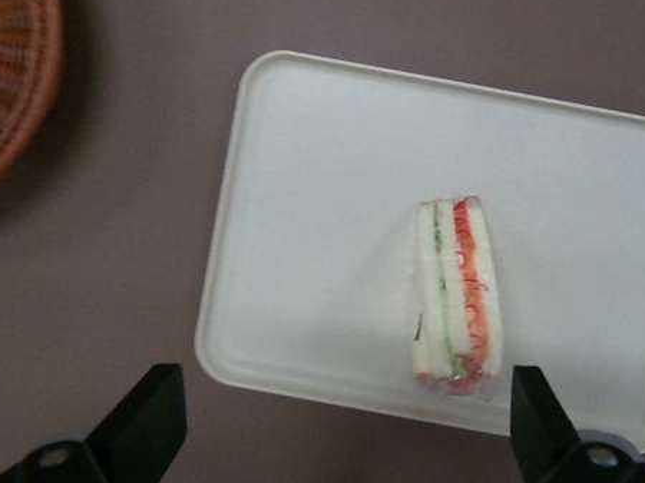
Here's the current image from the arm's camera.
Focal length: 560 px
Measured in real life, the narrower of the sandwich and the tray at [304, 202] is the sandwich.
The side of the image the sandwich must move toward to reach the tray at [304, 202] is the left.
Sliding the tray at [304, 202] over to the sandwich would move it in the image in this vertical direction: down.
